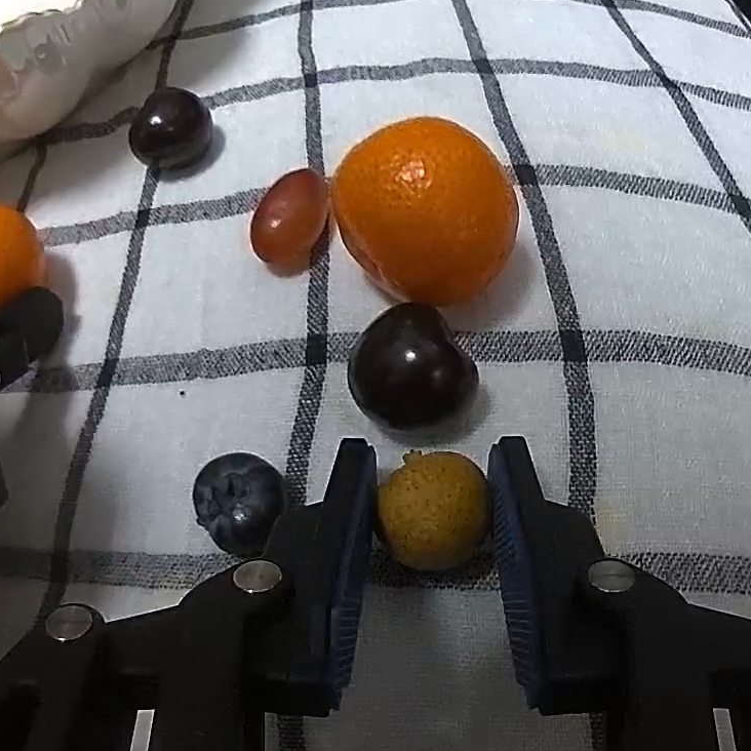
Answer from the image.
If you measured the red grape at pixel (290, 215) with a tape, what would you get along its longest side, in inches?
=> About 1.1 inches, I think.
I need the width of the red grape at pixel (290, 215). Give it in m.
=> It's about 0.019 metres across.
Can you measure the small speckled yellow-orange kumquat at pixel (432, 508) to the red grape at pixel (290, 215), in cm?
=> approx 8.7 centimetres
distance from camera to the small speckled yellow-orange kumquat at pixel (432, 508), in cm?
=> I'd estimate 10.7 centimetres.
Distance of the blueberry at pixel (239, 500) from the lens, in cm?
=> Depth: 12.1 centimetres.
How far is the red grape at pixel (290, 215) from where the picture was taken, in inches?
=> Its depth is about 6.3 inches.
